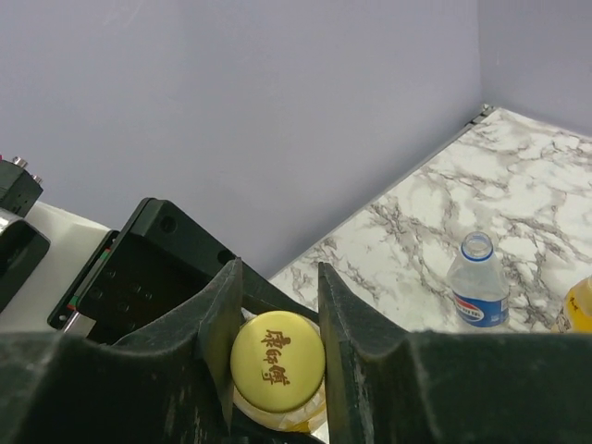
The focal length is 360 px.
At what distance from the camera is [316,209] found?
2.469 feet

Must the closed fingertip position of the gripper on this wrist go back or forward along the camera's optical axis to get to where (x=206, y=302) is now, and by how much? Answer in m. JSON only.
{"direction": "back", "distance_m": 0.048}

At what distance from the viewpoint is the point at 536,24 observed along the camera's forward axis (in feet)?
1.994

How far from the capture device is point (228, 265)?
0.140 meters

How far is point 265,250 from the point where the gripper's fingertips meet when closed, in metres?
0.601

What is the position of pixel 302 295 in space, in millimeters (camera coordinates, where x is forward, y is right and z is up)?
(700, 6, -136)

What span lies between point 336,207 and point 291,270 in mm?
164

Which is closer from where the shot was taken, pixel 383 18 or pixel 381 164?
pixel 383 18

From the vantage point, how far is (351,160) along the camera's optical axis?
72.8cm

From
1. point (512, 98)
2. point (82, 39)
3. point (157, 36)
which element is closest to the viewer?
point (82, 39)

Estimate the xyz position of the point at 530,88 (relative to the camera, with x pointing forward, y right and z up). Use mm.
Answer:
(702, 454, 267)

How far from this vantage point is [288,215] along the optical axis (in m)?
0.726

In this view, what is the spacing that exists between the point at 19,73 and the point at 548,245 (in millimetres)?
763

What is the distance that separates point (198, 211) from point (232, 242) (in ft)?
0.335

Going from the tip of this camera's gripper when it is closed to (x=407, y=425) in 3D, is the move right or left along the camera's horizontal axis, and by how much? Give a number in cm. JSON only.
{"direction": "right", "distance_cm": 1.9}

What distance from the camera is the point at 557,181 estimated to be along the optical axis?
625 mm

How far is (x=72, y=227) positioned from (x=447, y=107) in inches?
31.23

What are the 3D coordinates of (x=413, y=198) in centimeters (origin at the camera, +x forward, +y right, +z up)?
(73.1, 23.0, 5.3)

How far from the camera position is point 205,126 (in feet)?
1.810

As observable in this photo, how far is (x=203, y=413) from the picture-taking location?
0.275ft

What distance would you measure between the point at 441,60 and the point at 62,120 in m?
0.660

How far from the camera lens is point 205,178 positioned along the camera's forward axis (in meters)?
0.597

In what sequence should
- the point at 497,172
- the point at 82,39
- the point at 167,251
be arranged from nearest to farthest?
the point at 167,251, the point at 82,39, the point at 497,172

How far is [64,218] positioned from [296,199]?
56.3 centimetres

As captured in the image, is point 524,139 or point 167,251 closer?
point 167,251

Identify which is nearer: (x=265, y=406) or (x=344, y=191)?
(x=265, y=406)

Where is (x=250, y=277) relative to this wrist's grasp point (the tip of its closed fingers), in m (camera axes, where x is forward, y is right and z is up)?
(0.031, -0.018, -0.007)
